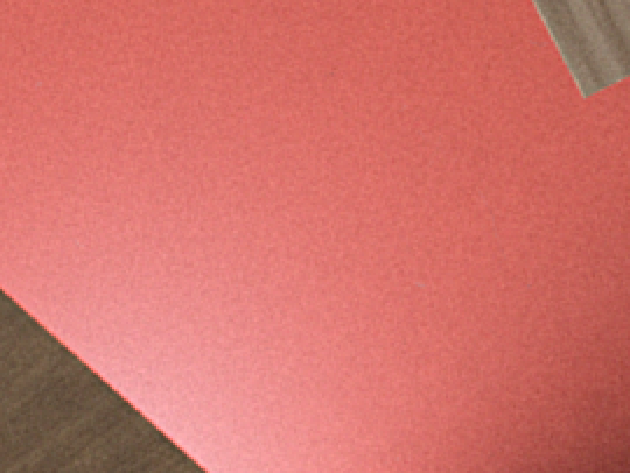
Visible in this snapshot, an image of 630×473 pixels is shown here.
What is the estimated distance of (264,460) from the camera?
1.900 ft

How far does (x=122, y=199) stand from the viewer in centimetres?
51.6

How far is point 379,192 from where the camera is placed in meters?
0.517

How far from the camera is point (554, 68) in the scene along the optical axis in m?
0.494

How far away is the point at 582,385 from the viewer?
22.18 inches

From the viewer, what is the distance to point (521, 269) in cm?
53.5
